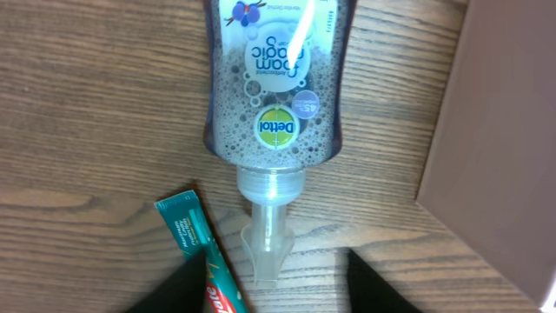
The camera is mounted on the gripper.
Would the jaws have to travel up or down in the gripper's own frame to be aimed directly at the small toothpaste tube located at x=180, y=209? down
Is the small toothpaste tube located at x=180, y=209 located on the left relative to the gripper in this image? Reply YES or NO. YES
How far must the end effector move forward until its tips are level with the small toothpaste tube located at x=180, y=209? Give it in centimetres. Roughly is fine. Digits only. 9
